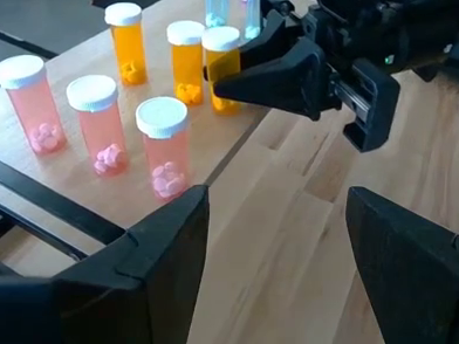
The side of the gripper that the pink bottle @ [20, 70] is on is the left.
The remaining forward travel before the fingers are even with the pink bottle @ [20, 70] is 12.0 cm.
